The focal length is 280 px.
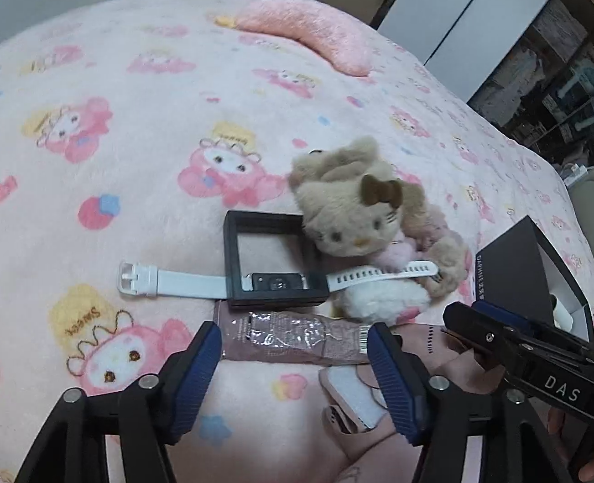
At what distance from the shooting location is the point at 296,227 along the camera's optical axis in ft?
0.713

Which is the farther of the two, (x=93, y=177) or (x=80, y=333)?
(x=93, y=177)

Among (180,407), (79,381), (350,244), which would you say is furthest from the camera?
(350,244)

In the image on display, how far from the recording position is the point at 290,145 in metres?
0.281

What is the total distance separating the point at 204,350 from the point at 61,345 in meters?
0.109

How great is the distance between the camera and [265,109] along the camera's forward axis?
0.974 ft

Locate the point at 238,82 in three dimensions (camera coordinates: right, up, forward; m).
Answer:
(-0.072, 0.202, 0.310)

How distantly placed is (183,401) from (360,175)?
6.84 inches

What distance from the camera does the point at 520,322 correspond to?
124mm

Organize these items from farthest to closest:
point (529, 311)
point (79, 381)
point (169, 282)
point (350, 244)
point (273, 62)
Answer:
point (273, 62)
point (529, 311)
point (350, 244)
point (169, 282)
point (79, 381)

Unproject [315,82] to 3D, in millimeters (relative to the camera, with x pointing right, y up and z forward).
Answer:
(30, 249, 390)

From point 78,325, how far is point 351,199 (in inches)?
7.59

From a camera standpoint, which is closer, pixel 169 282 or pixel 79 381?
pixel 79 381

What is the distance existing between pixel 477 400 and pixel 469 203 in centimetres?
42.0

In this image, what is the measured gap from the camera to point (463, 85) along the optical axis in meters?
1.443

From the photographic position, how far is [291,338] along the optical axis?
183mm

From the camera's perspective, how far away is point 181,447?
0.387 feet

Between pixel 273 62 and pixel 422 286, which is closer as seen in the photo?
pixel 422 286

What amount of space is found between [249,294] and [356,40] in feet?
1.970

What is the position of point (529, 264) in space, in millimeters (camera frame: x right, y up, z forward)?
(279, -23, 250)

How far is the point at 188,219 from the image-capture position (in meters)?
0.191

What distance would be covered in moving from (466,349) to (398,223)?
0.123m

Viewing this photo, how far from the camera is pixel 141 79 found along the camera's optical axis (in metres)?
0.246
